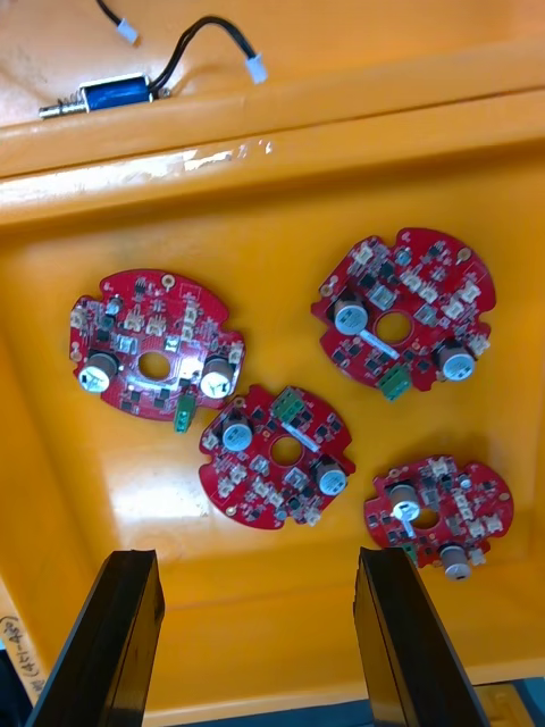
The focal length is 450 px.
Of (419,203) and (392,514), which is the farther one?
(392,514)

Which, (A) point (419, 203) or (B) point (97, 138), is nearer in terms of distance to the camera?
(B) point (97, 138)

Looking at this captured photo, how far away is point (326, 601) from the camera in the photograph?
306 mm

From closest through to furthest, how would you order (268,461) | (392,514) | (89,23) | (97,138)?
(97,138) < (89,23) < (268,461) < (392,514)

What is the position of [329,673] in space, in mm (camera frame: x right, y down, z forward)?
(42, 198, 273)

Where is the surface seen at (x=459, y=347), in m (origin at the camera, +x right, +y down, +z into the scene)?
(0.103, -0.003, 0.232)

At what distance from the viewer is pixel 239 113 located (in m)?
0.149

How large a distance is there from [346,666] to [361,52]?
13.35 inches

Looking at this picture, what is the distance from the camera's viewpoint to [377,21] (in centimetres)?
19.6

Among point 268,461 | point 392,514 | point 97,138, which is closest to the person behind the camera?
point 97,138

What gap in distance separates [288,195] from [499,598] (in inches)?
11.40

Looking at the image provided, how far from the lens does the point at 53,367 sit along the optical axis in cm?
24.8

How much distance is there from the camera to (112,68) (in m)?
0.199

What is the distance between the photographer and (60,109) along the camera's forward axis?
197 millimetres

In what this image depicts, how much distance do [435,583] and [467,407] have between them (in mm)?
133

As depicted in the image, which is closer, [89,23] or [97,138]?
[97,138]

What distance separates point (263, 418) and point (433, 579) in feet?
0.574

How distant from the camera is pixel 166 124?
15.0 cm

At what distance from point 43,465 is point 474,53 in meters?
0.286

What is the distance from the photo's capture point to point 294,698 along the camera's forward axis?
267 millimetres

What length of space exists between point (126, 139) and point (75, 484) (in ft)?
0.696

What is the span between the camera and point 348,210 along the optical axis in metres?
0.222

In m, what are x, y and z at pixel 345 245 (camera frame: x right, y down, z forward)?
(0.043, -0.055, 0.228)
